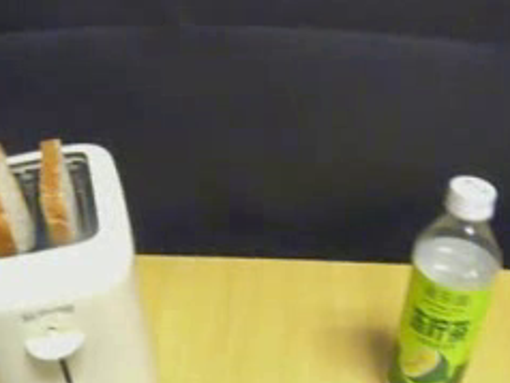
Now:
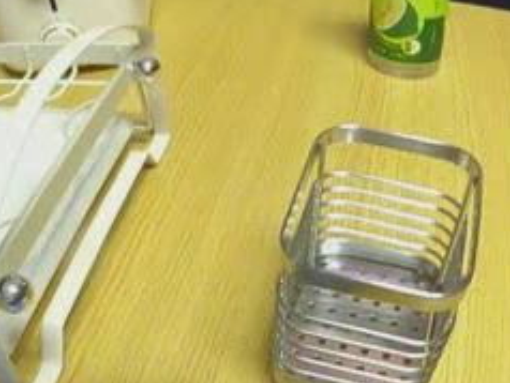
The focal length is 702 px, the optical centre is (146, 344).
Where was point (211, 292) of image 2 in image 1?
out of view
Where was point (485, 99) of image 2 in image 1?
out of view
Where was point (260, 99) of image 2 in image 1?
out of view
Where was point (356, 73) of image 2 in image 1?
out of view
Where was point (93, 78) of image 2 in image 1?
out of view
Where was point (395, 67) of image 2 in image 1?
out of view
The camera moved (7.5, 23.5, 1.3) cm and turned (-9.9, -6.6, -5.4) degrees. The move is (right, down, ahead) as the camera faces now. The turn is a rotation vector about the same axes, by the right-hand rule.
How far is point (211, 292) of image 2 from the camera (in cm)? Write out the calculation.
In image 1: out of view, so can't triangulate
Depth ~ 36.0 cm
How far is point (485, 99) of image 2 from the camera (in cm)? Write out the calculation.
In image 1: out of view, so can't triangulate
Depth ~ 46.0 cm
